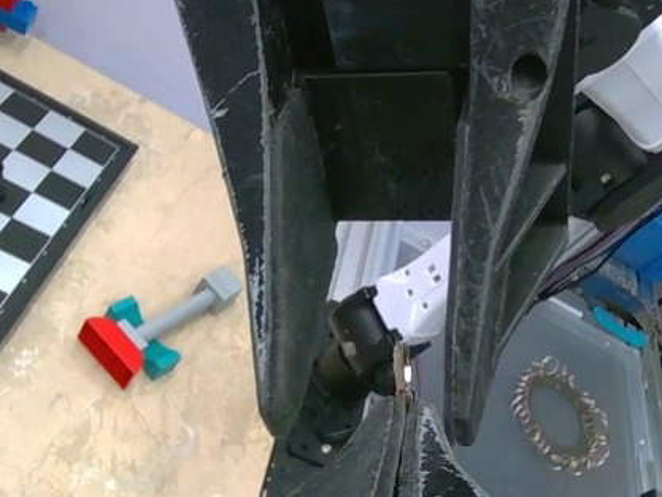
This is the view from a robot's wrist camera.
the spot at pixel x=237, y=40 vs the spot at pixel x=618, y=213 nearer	The spot at pixel x=237, y=40.
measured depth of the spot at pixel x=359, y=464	0.10 meters.
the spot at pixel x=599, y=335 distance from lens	1.02 meters.
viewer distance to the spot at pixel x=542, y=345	0.93 meters.
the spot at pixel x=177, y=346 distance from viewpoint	0.68 meters.
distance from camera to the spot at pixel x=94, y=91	0.83 meters.
